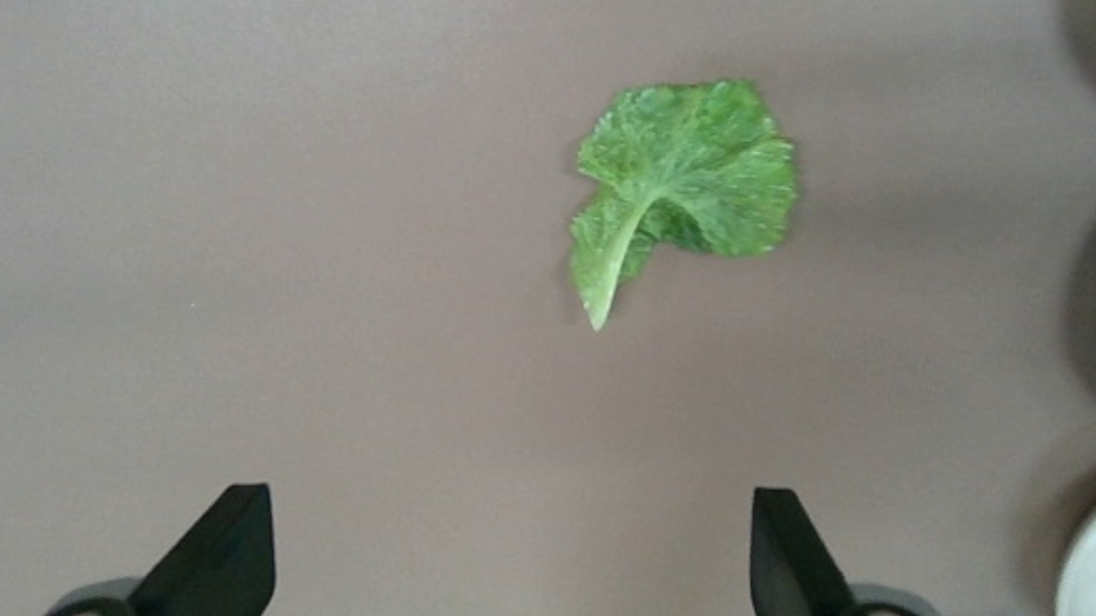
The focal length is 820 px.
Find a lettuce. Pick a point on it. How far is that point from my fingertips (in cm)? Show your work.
Where the fingertips would meet: pixel (511, 535), depth ≈ 16.4 cm
Lettuce: pixel (690, 159), depth ≈ 49.6 cm
Forward = object depth - fingertip depth = 49.6 - 16.4 = 33.2 cm
Right of the fingertips ≈ 8.7 cm
Down from the fingertips ≈ -10.3 cm
Straight-line distance = √(forward² + right² + down²) = √(33.2² + 8.7² + (-10.3)²) = 35.8 cm
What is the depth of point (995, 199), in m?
0.510
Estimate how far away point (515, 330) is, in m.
0.548
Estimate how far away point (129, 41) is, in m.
0.508
